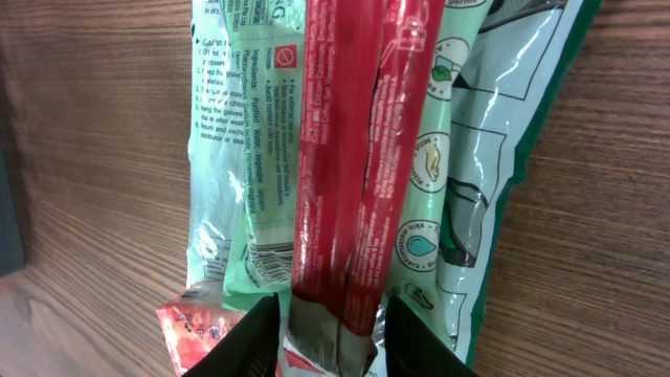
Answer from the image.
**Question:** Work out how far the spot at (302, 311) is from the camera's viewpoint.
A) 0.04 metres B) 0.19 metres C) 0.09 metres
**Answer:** C

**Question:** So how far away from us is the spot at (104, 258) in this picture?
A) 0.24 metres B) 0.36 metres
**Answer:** A

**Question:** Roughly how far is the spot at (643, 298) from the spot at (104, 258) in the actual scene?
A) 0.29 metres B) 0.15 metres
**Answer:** A

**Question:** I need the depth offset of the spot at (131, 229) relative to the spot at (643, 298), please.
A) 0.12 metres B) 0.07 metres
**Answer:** A

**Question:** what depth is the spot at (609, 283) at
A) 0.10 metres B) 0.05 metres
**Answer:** A

